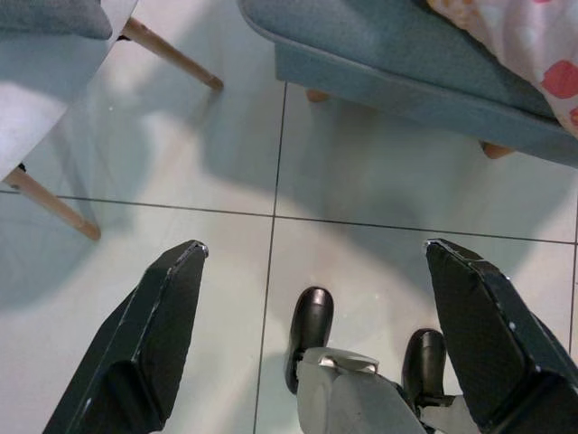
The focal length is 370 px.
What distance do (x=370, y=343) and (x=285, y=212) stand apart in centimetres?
29.3

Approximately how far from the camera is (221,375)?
68.2 centimetres

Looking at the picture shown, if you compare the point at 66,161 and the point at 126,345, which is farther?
the point at 66,161

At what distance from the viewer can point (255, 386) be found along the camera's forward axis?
2.232 feet

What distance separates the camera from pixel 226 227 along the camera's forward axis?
0.704 m

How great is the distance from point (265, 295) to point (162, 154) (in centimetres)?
33.8

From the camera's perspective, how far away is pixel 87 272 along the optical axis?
2.316 ft

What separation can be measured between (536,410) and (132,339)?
0.077 metres

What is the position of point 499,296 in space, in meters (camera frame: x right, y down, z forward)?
(0.044, 0.017, 0.077)

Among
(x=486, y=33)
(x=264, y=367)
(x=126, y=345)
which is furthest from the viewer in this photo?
(x=264, y=367)

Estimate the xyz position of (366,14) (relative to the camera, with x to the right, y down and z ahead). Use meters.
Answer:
(0.066, -0.182, 0.330)

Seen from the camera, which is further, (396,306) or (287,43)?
(396,306)

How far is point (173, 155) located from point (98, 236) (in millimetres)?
212

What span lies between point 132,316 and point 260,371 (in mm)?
665

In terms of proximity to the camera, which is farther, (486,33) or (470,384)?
(486,33)

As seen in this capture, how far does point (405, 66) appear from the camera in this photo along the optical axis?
0.347 m

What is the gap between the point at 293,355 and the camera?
2.155 ft

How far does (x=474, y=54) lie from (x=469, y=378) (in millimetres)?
326

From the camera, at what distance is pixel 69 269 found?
0.707m

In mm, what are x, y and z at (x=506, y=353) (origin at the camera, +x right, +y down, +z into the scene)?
(42, 27, 72)

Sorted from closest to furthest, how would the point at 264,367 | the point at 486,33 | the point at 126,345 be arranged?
the point at 126,345 → the point at 486,33 → the point at 264,367

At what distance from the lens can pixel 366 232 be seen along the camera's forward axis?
704 millimetres

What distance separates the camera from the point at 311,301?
2.197 ft
